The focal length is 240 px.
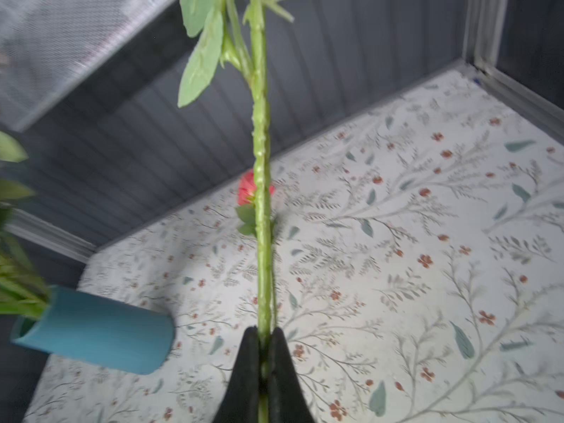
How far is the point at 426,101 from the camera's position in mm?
473

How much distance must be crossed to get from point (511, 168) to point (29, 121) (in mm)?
734

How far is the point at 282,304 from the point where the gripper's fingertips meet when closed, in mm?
308

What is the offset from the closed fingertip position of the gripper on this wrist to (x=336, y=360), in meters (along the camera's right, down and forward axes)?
(0.078, 0.133, 0.224)

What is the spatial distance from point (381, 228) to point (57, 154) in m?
0.735

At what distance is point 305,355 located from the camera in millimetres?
337

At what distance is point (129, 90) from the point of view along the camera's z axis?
0.457m

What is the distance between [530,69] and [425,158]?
0.214m

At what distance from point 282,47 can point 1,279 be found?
539mm

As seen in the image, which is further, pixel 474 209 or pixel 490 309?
pixel 474 209

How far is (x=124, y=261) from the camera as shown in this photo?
659 millimetres

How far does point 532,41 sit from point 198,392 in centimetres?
73.9

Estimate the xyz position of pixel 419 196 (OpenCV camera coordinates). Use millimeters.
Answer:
(210, -22, 383)

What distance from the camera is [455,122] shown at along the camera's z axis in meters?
0.422

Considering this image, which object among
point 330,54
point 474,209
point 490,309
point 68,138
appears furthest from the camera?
point 68,138

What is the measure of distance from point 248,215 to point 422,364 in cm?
35.9

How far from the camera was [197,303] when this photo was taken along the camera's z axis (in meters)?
0.467

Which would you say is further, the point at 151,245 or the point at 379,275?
the point at 151,245

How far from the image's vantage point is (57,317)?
0.296m

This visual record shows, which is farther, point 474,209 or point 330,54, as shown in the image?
point 330,54

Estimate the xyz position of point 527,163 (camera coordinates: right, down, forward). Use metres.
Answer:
(0.328, -0.061, 0.342)

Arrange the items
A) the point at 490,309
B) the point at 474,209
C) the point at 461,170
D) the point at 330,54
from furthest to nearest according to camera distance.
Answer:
1. the point at 330,54
2. the point at 461,170
3. the point at 474,209
4. the point at 490,309

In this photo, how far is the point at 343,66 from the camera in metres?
0.489

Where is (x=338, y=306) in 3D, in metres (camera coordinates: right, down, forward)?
(0.079, 0.128, 0.351)

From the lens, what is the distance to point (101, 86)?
1.458ft

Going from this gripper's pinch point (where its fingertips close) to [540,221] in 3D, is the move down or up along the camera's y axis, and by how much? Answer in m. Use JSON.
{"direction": "up", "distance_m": 0.037}

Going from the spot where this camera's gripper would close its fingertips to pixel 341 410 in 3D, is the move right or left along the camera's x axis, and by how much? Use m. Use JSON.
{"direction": "right", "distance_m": 0.078}
